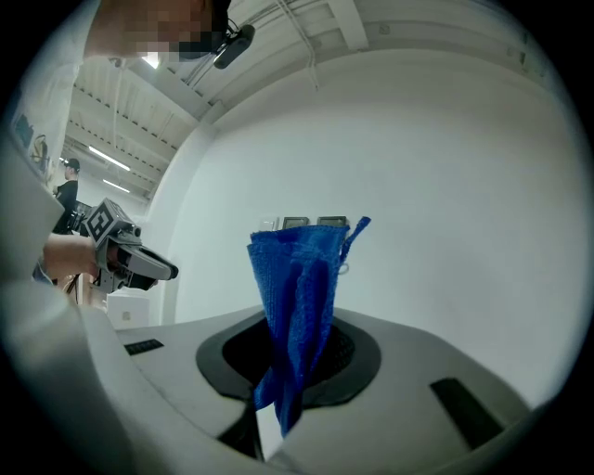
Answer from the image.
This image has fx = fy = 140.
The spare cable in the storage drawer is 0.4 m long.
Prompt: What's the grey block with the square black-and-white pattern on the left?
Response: It's a marker cube attached to a dark handheld device.

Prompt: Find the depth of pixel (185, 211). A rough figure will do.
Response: 1194 millimeters

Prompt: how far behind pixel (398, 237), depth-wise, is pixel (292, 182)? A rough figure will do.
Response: 264 millimeters

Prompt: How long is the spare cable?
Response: 0.4 m

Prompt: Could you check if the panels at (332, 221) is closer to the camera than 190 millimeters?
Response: No

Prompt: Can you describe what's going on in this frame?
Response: A blue cloth is held up in front of the camera by the gripper, with a plain white wall behind it. On the left, a person's hand is on a dark device with a black-and-white marker block, and someone in a dark cap is further back. The ceiling is white with exposed beams and strip lights.

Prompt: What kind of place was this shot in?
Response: Indoor room with white walls

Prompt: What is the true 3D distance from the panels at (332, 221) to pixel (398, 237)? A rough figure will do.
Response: 196 millimeters

